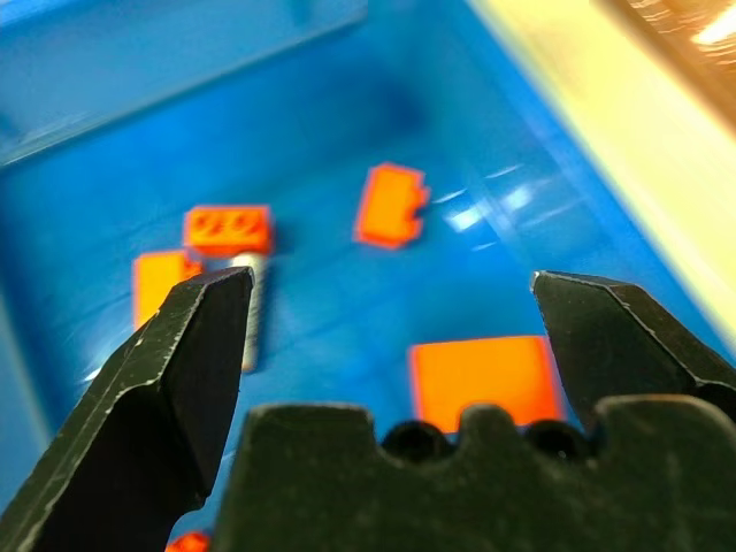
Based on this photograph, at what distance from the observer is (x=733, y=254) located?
0.205m

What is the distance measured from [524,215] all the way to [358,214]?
0.070 metres

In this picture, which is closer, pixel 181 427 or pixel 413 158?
pixel 181 427

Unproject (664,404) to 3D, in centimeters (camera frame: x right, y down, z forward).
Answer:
(3.3, 1.4, 4.9)

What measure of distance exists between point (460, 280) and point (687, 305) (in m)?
0.081

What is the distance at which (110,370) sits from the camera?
0.198 ft

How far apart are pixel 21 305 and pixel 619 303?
0.705ft

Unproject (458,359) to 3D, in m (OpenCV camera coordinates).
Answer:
(0.032, 0.028, 0.153)

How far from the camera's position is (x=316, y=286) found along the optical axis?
19.0 centimetres

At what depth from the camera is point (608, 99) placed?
0.742ft

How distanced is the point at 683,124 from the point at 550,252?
0.119m

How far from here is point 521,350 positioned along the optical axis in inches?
6.10

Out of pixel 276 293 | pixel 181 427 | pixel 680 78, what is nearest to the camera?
pixel 181 427

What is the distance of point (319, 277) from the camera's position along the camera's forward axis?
0.191 m

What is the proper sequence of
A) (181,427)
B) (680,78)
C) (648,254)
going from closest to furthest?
(181,427)
(648,254)
(680,78)

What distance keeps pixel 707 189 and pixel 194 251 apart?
9.34 inches

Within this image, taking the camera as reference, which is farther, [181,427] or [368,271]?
[368,271]

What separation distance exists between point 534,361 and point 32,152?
23.0cm

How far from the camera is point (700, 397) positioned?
0.197 feet

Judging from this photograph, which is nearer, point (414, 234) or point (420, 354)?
point (420, 354)

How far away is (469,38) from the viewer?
171 millimetres

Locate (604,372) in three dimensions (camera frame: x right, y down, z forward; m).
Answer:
(0.041, 0.016, 0.077)

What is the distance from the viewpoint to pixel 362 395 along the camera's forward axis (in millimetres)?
177
